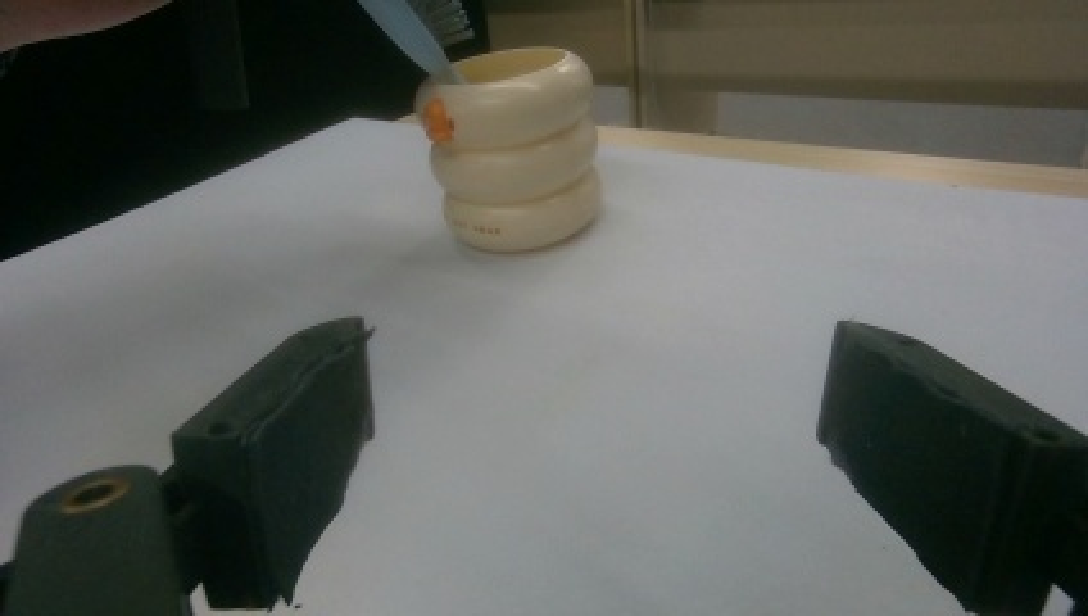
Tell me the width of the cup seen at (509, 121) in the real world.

9.7 centimeters.

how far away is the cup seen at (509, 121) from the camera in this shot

28.9 centimeters.

